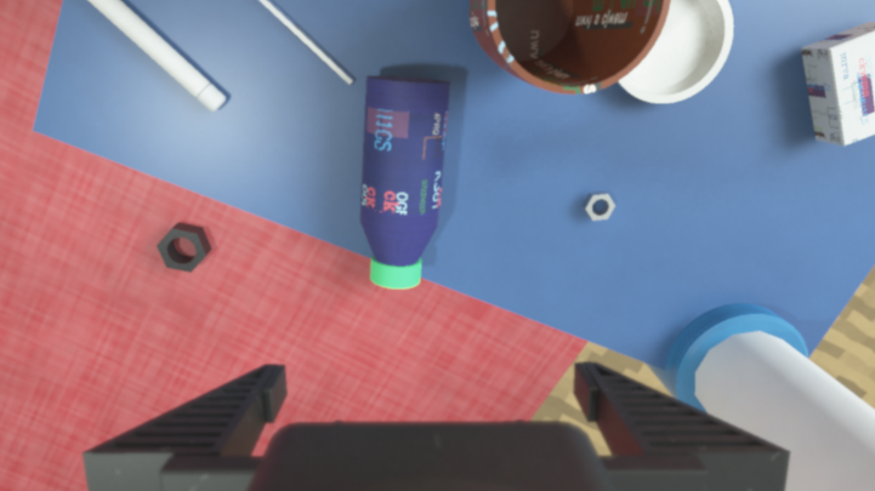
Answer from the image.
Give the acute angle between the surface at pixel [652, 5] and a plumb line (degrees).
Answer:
1
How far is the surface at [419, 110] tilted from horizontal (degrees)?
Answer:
14
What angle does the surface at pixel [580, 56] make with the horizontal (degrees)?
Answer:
85
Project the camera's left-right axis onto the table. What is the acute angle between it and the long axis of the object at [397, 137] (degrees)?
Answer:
85
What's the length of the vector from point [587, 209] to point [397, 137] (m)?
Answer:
0.134
